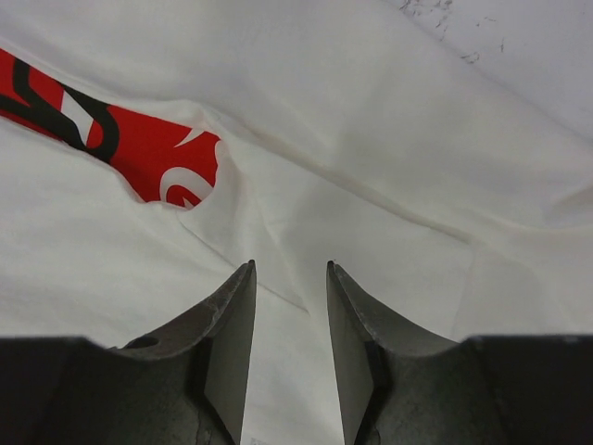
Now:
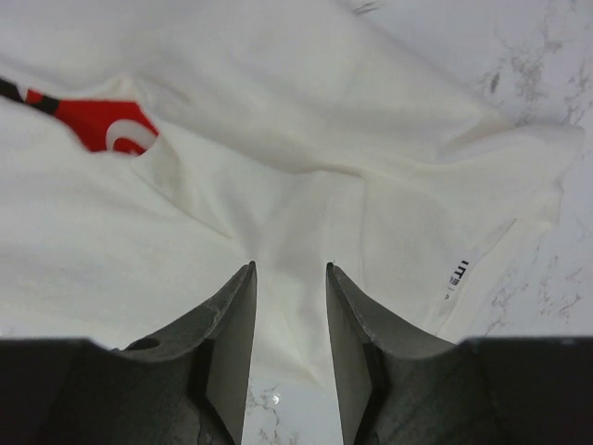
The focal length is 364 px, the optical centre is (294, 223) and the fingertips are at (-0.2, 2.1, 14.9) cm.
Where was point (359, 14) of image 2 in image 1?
[467, 61]
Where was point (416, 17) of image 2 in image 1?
[537, 66]
